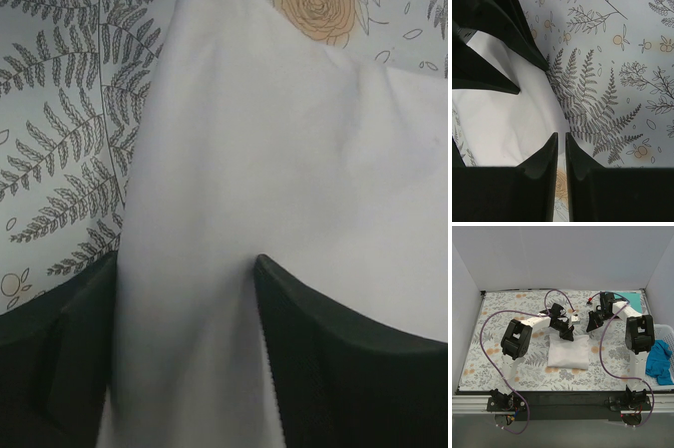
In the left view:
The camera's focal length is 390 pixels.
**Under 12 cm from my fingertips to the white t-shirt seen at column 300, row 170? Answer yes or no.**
Yes.

